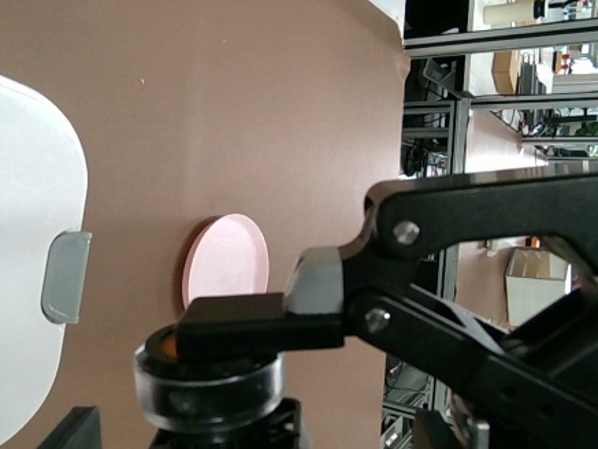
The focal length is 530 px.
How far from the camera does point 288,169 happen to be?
2.898 ft

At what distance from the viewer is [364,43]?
109.9 cm

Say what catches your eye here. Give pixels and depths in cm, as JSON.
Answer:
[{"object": "switch", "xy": [214, 429], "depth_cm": 14.6}]

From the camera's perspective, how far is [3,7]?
46.1cm

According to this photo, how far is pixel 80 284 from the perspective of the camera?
367 mm

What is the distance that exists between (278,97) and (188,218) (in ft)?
0.90

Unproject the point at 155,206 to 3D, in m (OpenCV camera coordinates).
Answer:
(-0.173, -0.022, 0.635)

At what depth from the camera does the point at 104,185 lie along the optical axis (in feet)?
1.87

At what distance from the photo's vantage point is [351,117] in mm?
1073

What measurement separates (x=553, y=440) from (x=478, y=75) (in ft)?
6.77

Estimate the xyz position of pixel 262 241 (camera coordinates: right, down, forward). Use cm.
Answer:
(-5.7, 2.6, 81.2)

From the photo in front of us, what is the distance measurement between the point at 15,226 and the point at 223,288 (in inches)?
17.04

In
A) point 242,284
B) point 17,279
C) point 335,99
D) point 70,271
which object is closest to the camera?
point 17,279

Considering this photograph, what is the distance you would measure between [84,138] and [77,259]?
219 mm

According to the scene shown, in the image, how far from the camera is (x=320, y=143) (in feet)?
3.20

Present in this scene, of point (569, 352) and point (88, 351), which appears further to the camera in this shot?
point (88, 351)

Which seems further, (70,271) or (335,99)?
(335,99)

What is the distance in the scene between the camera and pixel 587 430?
0.456 ft
